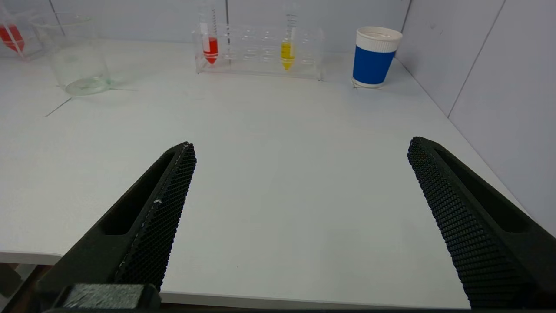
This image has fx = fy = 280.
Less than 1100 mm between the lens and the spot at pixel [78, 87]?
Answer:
Yes.
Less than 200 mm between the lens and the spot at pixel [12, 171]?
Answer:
No.
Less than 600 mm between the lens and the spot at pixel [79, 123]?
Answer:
Yes.
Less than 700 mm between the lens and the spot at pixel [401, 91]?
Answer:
Yes.
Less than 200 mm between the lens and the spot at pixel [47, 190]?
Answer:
No.
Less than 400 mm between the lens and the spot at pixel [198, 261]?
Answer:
Yes.
